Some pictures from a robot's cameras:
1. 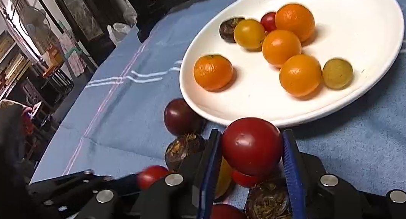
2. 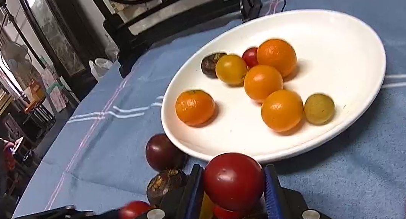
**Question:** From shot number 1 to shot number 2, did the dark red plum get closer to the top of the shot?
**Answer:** no

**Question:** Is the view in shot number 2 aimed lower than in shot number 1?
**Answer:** no

